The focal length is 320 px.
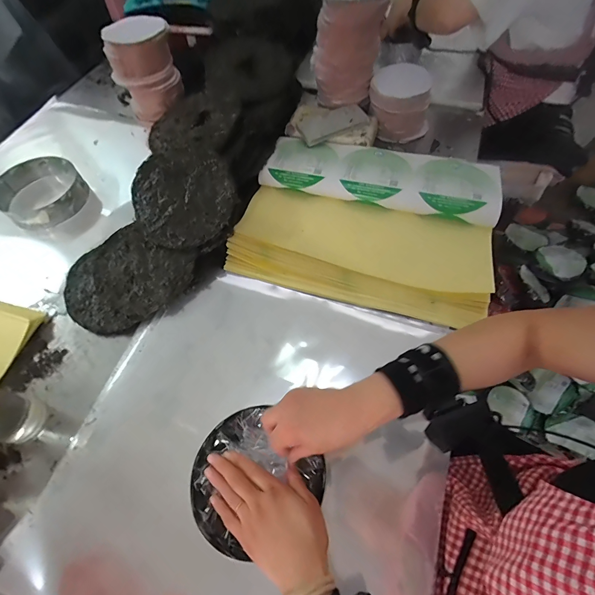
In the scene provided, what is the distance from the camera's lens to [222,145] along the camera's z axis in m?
0.618

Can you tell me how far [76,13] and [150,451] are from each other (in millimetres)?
1975

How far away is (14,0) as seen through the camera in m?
1.340

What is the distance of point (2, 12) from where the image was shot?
1243mm

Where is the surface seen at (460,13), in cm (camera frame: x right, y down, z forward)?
(31.0, -54.1, 61.1)

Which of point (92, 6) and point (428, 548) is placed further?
point (92, 6)

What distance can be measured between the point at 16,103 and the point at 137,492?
1.667m

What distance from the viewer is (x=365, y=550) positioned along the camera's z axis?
2.259 ft

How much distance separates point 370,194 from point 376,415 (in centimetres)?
47.5

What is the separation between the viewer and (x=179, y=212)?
61.1cm

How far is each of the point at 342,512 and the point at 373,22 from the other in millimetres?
1045

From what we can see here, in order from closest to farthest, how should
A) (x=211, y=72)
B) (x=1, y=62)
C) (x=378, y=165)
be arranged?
(x=378, y=165) → (x=211, y=72) → (x=1, y=62)

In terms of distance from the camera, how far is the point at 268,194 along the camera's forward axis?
71.9cm

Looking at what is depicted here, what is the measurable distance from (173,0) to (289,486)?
1320mm

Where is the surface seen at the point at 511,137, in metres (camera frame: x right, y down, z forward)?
(0.625, -0.466, 0.934)

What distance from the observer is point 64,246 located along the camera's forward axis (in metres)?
0.698

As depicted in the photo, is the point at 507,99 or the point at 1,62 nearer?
the point at 507,99

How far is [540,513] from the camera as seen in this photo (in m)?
0.264

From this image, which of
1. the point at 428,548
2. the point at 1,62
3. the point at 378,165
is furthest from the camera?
the point at 1,62

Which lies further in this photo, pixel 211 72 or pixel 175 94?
pixel 175 94

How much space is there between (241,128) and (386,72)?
1.376 feet

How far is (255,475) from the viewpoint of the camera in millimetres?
396

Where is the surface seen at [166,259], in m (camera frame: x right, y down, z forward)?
(-0.248, -0.072, 0.605)
